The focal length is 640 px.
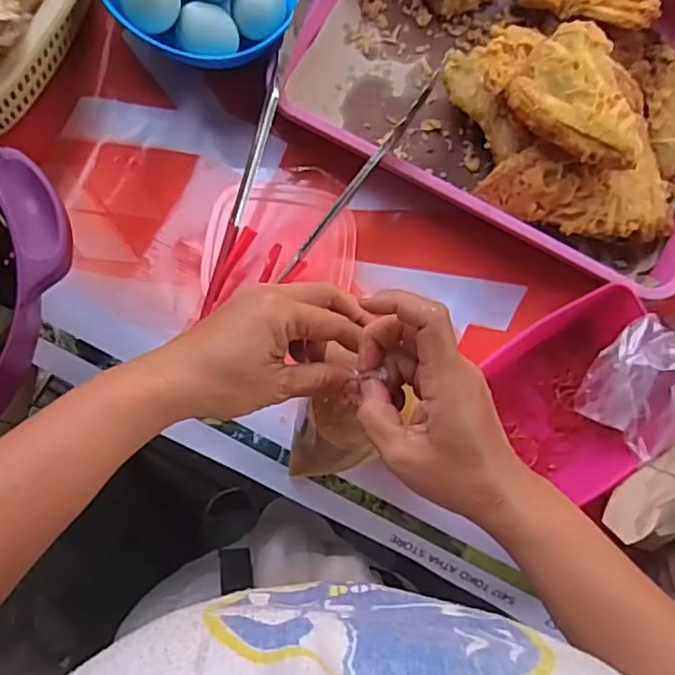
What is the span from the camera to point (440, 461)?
32.7 centimetres

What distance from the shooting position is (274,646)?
0.232m

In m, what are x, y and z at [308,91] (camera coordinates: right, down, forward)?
(-0.024, -0.199, 0.529)

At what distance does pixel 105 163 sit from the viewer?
0.512m

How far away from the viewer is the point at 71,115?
0.510 m

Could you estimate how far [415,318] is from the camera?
1.036 feet

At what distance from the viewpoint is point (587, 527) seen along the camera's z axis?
0.336m

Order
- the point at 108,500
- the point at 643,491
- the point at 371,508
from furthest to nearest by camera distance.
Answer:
1. the point at 108,500
2. the point at 371,508
3. the point at 643,491

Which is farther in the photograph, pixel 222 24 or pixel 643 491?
pixel 222 24

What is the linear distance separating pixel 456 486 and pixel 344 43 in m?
0.388

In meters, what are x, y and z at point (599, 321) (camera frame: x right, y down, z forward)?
(0.204, -0.012, 0.501)

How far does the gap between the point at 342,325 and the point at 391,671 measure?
0.596 ft

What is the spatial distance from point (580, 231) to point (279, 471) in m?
0.298

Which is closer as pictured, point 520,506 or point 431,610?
point 431,610

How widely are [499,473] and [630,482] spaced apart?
185 mm

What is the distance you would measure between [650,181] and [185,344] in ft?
1.295

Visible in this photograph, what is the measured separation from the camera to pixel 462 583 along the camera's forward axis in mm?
494

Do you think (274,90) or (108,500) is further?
(108,500)

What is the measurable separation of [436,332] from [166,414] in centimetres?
14.0

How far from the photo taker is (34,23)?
1.392ft

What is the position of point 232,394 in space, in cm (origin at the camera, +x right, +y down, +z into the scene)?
(-5.5, 3.0, 33.2)

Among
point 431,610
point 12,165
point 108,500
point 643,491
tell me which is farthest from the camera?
point 108,500

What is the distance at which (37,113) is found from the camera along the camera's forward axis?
499 millimetres
